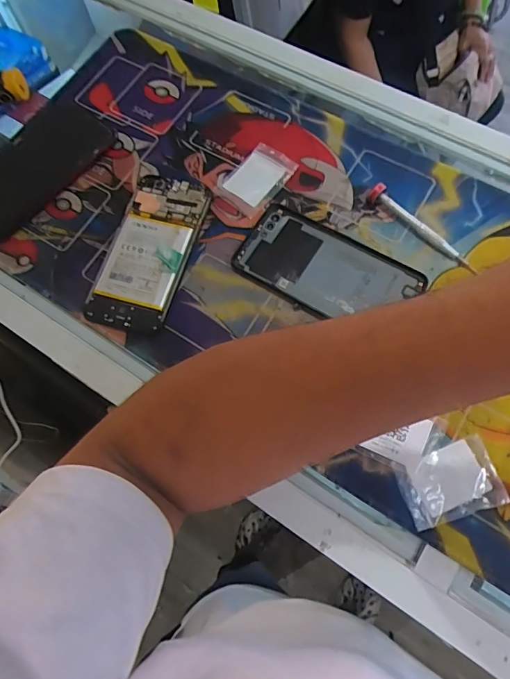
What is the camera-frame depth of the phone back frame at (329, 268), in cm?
38.7
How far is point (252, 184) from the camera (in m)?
0.42
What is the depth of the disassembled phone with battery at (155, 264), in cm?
40.0
